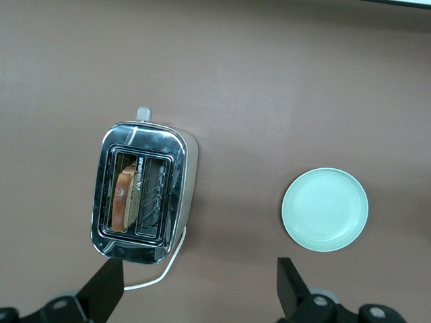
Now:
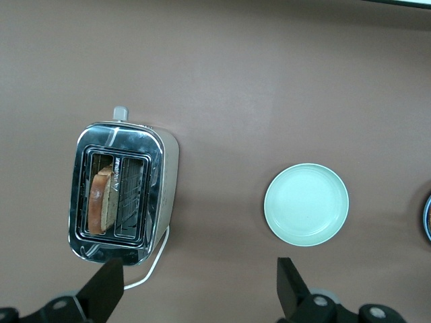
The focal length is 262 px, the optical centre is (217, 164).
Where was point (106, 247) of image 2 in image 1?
[123, 245]
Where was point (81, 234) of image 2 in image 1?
[103, 231]
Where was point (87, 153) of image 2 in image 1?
[112, 152]
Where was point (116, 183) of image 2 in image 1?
[139, 182]
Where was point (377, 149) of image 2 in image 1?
[399, 156]
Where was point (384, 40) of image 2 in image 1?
[410, 44]
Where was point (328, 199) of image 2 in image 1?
[347, 205]
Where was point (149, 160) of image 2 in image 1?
[171, 160]
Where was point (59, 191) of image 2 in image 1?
[80, 188]
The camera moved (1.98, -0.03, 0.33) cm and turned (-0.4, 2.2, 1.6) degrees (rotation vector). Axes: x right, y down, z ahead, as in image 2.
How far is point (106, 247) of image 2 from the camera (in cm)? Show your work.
In image 1: (123, 245)
Lens distortion: small
Without the rotation = (123, 245) rotated by (0.4, -2.2, -1.6) degrees = (114, 247)
Disparity in x = 114 - 106 = 8 px, too small to triangulate
Depth by eye ≈ 45.1 cm
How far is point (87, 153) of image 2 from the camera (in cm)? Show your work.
In image 1: (112, 152)
Lens distortion: small
Without the rotation = (112, 152) rotated by (0.4, -2.2, -1.6) degrees = (100, 153)
Disparity in x = 100 - 87 = 13 px
Pixels from centre = 100 - 217 = -117 px
Depth = (focal length * move right - pixels from centre * move ahead) / disparity = (262 * 1.98 - (-117) * 0.33) / 13 = (518.76 - (-38.61)) / 13 = 557.37 / 13 = 42.9 cm
